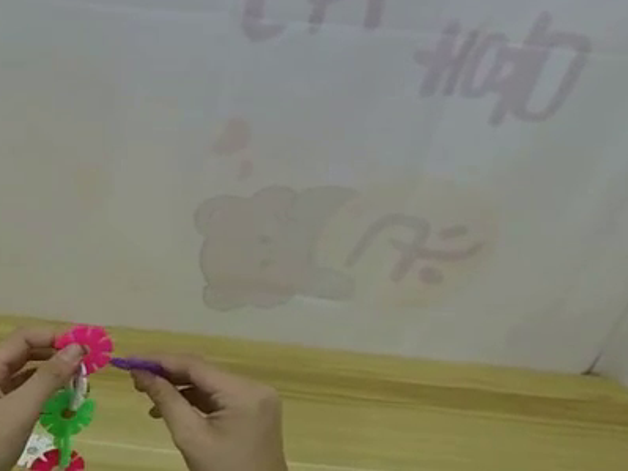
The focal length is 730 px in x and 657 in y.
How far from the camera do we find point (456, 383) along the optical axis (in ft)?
2.815

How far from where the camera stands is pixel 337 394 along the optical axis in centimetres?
77.2

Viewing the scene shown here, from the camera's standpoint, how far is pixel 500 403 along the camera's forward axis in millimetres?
852

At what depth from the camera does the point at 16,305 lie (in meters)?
0.748

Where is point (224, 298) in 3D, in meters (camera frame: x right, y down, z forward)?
(-0.095, 0.076, 0.801)

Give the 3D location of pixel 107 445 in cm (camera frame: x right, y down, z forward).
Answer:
(-20.8, 24.1, 71.8)

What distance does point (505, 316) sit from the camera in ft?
2.877

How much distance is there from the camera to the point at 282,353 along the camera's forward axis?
0.810 m

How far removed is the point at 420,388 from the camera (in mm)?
829

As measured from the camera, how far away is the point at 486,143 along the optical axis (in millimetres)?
750

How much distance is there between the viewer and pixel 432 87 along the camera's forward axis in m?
0.707

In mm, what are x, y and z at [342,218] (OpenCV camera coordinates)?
(25, -17, 764)
